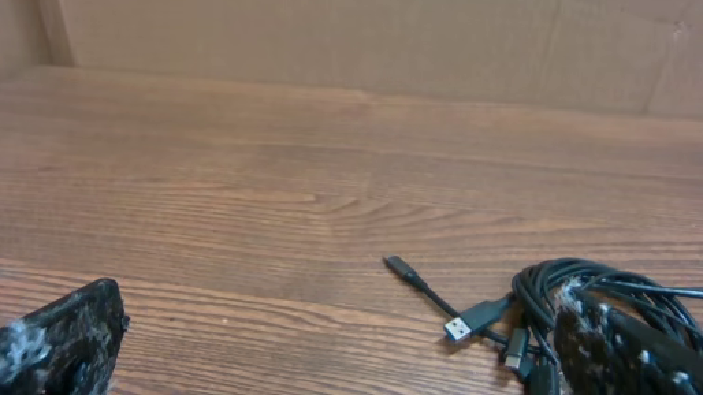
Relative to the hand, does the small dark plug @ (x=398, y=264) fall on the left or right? right
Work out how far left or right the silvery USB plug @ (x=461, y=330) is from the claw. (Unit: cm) 7.2 cm to the right
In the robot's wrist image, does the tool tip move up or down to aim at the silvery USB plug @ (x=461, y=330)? down
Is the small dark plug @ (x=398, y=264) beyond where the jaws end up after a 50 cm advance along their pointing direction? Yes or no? no
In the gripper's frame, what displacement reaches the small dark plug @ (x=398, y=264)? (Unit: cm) 4.0 cm to the right, 14.9 cm down, 18.9 cm forward
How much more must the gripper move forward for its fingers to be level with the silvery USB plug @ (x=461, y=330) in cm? 12.5 cm
